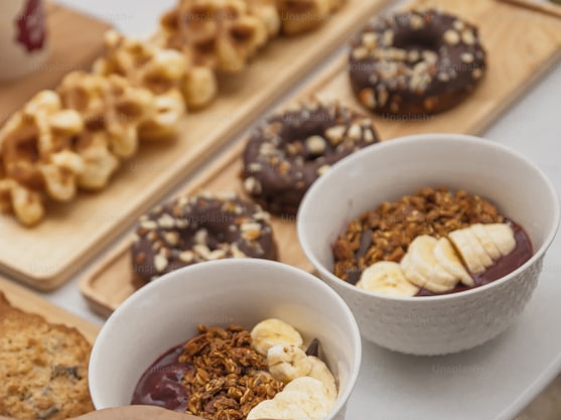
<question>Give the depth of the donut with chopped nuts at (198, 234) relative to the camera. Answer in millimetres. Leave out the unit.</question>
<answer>972</answer>
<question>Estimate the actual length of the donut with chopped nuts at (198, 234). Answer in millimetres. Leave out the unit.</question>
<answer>87</answer>
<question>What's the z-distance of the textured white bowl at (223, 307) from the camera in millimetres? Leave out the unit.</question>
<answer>876</answer>
